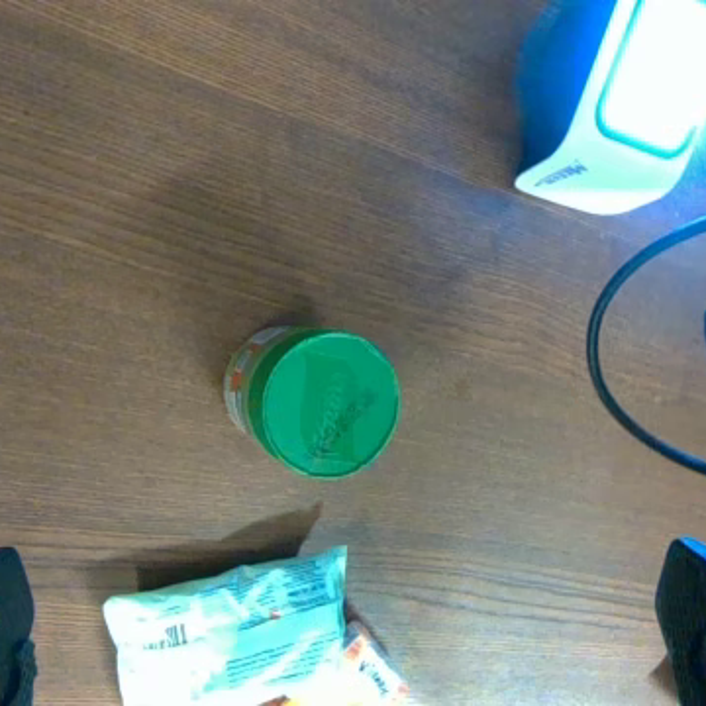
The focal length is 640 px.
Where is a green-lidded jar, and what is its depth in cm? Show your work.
Position in the image: (310, 375)
Endpoints: (311, 330), (311, 475)
Size in the image = 475 − 330 = 145 px
Actual size ≈ 6.4 cm
Depth = focal length × actual size ÷ size in the image = 640 × 6.4 ÷ 145 = 28.2 cm
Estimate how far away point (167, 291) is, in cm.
33.0
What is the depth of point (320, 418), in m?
0.280
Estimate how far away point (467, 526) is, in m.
0.412
